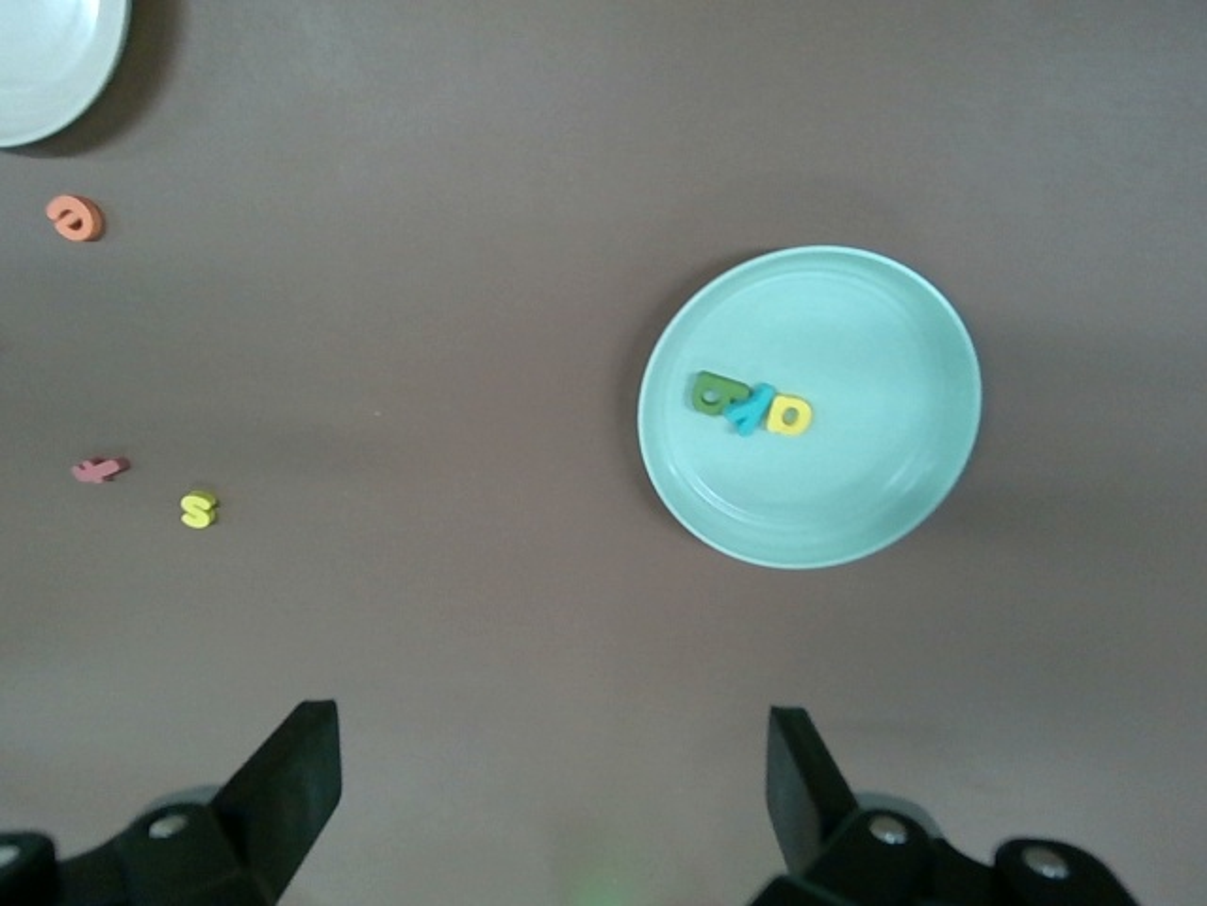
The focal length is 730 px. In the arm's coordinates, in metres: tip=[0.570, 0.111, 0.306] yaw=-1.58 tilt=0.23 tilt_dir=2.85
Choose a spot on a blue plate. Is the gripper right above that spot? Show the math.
Blue plate: pixel (832, 325)
Spot straight below the gripper: (617, 386)
Error right in the image ≈ 0.128 m
Error up in the image ≈ 0.040 m
Image right, in the arm's axes = (cos(yaw), sin(yaw)) = (cos(-1.58), sin(-1.58)) = (-0.009, -1.000)
Image up, in the arm's axes = (-sin(yaw), cos(yaw)) = (1.000, -0.009)
Move = error right · image right + error up · image up = 0.128 · (-0.009, -1.000) + 0.040 · (1.000, -0.009) = (0.039, -0.128) m
New position = tip + move = (0.570, 0.111) + (0.039, -0.128) = (0.609, -0.017) m
Length of the move = √(0.039² + (-0.128)²) = 0.134 m
Lined up (within 0.02 m)? 0.134 ≥ 0.02, so no
